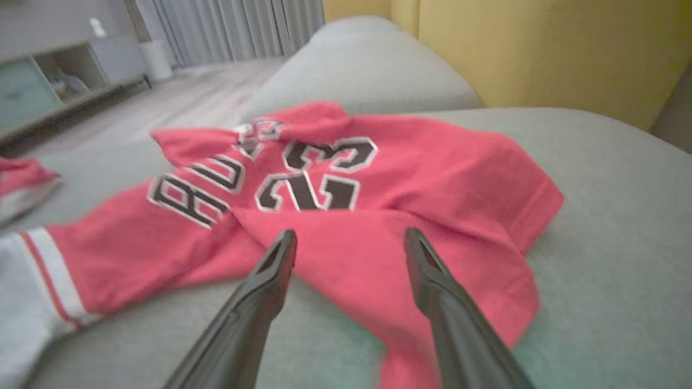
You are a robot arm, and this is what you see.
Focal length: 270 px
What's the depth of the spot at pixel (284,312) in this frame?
about 15.4 cm
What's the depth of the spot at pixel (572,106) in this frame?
about 47.7 cm
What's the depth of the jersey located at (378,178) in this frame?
about 19.2 cm
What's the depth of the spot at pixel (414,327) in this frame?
about 12.5 cm
